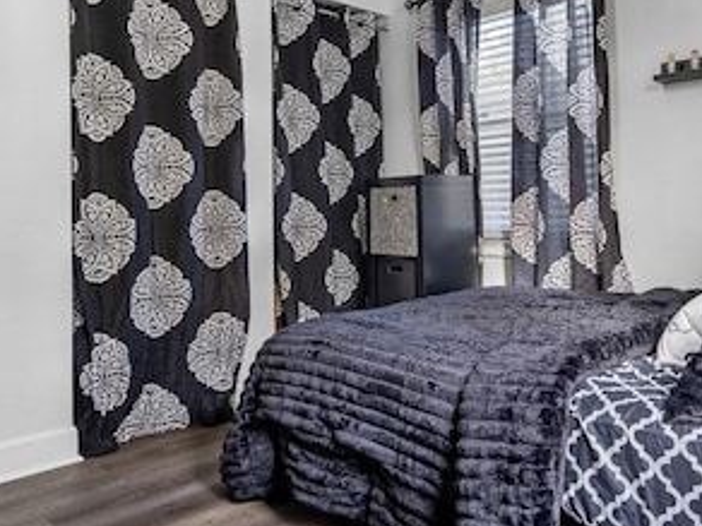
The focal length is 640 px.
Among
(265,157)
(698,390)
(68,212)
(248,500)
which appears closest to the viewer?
(698,390)

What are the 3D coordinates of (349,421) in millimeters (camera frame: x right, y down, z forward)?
(11, 460, 1915)

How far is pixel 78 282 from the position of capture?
3.05 meters

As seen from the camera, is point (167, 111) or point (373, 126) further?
point (373, 126)

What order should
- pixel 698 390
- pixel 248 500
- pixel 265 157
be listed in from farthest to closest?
pixel 265 157 → pixel 248 500 → pixel 698 390

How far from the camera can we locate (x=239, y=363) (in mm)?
3470

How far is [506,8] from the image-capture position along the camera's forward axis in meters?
3.43

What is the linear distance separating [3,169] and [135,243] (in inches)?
24.7

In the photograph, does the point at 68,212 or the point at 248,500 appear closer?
the point at 248,500

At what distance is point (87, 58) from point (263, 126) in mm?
910

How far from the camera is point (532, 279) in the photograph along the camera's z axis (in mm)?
3269

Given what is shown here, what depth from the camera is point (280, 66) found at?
3.63 meters

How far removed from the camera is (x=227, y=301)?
11.3 ft

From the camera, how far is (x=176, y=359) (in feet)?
10.8

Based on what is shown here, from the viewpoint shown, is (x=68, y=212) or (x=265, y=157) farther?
(x=265, y=157)

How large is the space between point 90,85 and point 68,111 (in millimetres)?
210

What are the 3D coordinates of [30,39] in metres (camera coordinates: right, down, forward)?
(-1.28, -0.92, 2.78)

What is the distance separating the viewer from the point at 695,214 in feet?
8.89

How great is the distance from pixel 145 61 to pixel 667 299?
2.58 metres

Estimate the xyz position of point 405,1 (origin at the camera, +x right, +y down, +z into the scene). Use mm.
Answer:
(362, -1675, 3979)

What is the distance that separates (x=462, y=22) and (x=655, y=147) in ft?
4.42

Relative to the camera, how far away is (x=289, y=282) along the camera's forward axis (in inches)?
147

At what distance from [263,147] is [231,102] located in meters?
0.31
